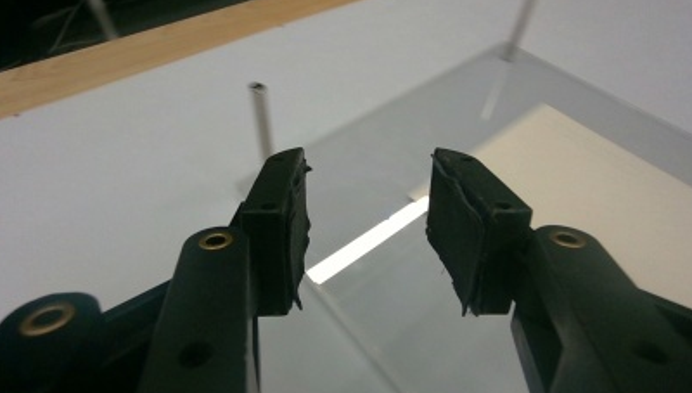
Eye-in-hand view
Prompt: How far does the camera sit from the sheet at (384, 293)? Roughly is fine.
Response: ~17 centimeters

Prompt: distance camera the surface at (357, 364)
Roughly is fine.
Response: ~15 centimeters

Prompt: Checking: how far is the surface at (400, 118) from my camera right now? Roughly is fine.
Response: ~25 centimeters

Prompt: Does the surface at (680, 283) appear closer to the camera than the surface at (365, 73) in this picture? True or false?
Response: true

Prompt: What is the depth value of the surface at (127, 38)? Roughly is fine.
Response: ~34 centimeters

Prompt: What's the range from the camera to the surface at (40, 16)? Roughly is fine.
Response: ~144 centimeters

